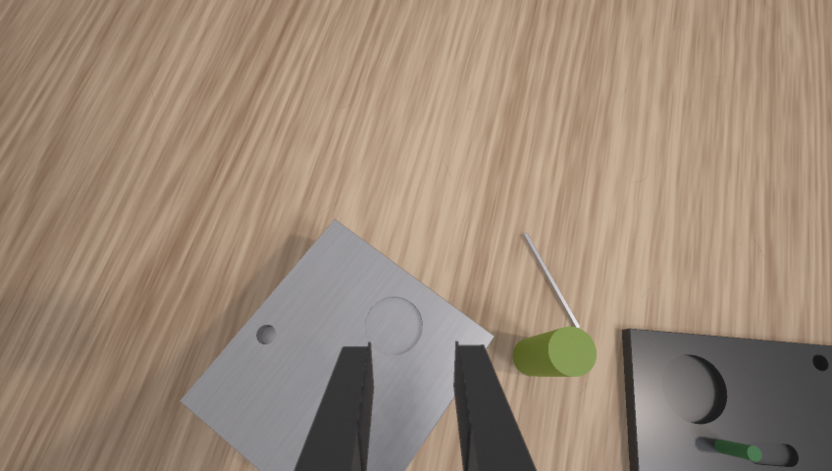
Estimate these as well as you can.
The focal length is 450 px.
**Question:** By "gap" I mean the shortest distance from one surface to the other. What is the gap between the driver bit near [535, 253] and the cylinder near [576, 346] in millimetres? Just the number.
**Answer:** 21

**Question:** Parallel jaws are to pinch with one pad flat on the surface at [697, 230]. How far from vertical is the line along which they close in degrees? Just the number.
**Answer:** 0

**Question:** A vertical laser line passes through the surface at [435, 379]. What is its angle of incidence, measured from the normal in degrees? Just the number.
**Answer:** 0

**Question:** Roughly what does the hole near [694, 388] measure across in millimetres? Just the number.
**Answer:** 39

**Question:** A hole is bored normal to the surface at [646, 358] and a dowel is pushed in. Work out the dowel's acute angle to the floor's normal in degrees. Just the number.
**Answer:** 0

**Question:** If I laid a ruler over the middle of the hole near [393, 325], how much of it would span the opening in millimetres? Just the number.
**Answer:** 29

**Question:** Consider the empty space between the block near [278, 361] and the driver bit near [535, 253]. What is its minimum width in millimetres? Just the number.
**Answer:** 59

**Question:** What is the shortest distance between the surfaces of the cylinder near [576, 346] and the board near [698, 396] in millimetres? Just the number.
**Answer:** 46

